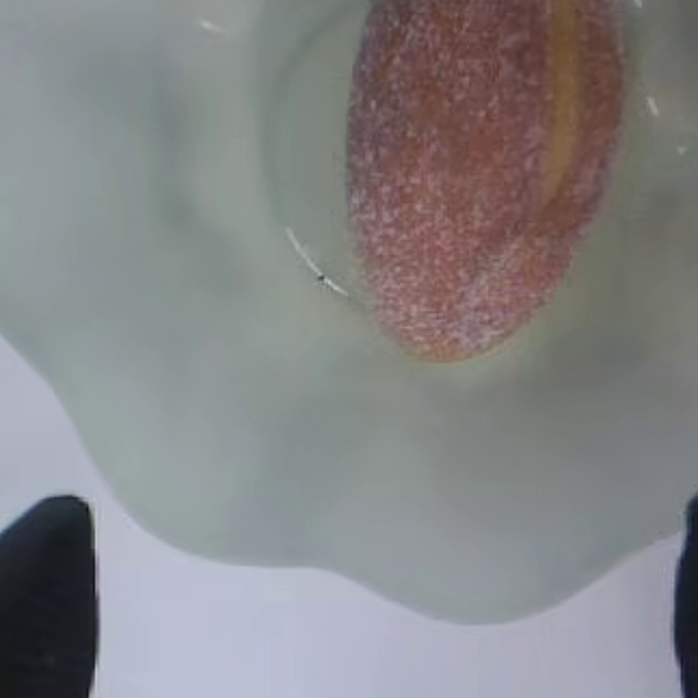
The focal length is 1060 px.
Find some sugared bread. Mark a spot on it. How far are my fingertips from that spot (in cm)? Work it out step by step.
Where the fingertips would meet: pixel (386, 568), depth ≈ 12.0 cm
Sugared bread: pixel (487, 109), depth ≈ 22.0 cm
Forward = object depth − fingertip depth = 22.0 − 12.0 = 10.0 cm
Right of the fingertips ≈ 2.3 cm
Down from the fingertips ≈ -6.9 cm
Straight-line distance = √(forward² + right² + down²) = √(10.0² + 2.3² + (-6.9)²) = 12.4 cm
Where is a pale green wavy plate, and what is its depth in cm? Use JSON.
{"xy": [109, 303], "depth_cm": 24.8}
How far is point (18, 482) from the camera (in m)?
0.288
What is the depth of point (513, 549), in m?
0.241
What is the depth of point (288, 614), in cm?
28.5
